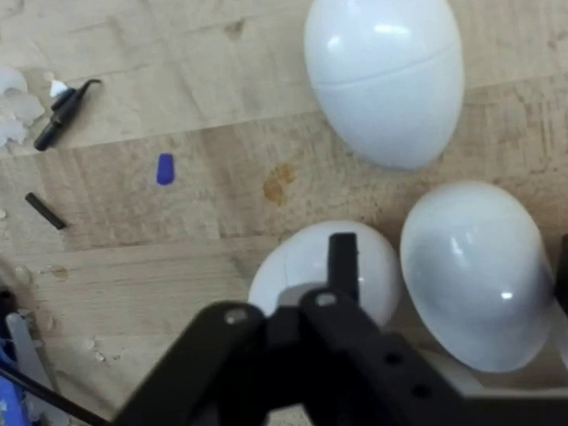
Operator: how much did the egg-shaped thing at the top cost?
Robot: i can't tell what it cost from a photo.
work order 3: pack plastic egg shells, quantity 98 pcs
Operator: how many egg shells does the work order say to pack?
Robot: the work order says to pack 98 pcs.
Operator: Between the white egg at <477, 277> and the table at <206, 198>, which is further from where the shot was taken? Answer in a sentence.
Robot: Of the two, the table at <206, 198> and the white egg at <477, 277>, the farther is the table.
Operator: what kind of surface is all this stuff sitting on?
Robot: it's all on a worn, light wooden surface with some stains and scuffs.
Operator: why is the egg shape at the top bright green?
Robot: it's not green, it's white.
